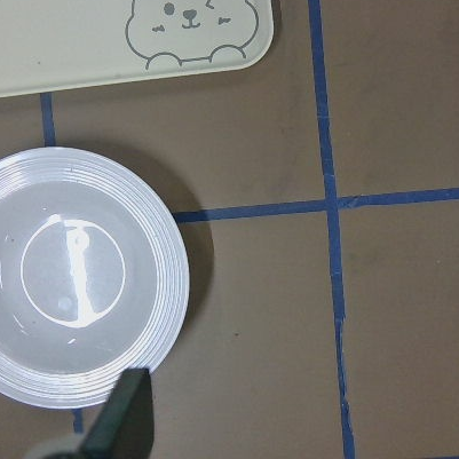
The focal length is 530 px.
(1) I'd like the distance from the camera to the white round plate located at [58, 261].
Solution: 48.0 cm
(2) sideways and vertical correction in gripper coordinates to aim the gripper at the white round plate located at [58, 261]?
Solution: 20.5 cm to the left, 4.7 cm down
